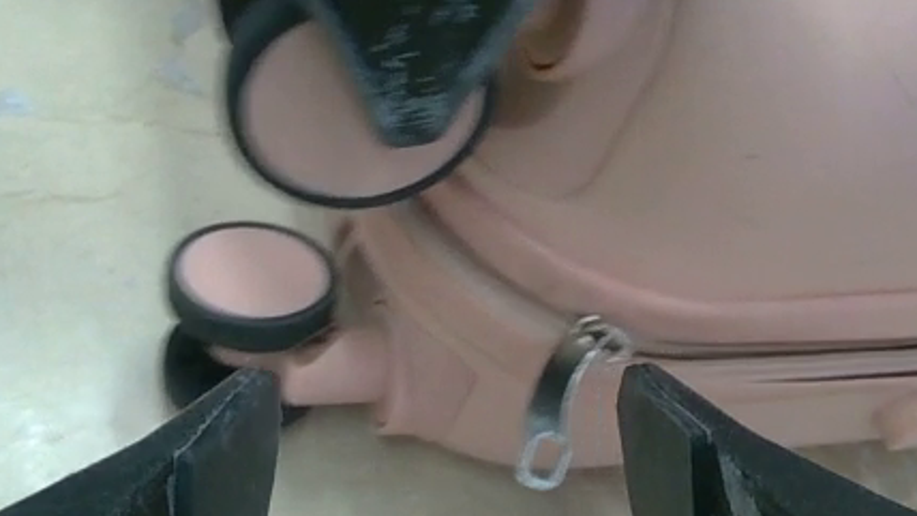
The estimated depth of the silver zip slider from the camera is 23.1 cm.
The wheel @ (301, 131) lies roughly 6.5 cm from the fingertips.
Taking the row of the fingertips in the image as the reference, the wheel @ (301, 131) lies above it.
